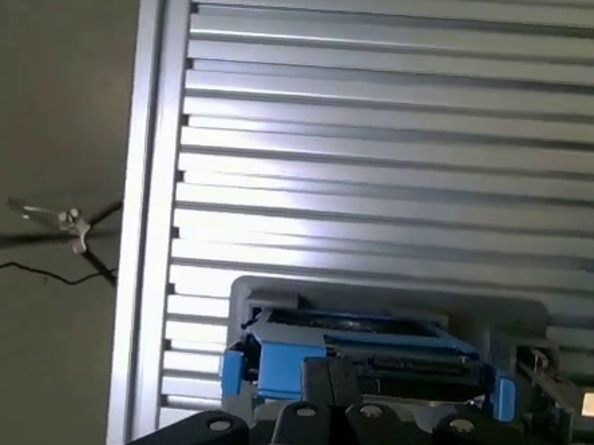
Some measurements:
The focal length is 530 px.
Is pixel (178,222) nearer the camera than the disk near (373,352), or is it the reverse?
The disk near (373,352) is nearer.
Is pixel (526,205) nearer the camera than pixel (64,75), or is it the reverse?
Pixel (526,205) is nearer.
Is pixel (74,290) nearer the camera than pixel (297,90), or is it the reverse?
Pixel (297,90) is nearer.
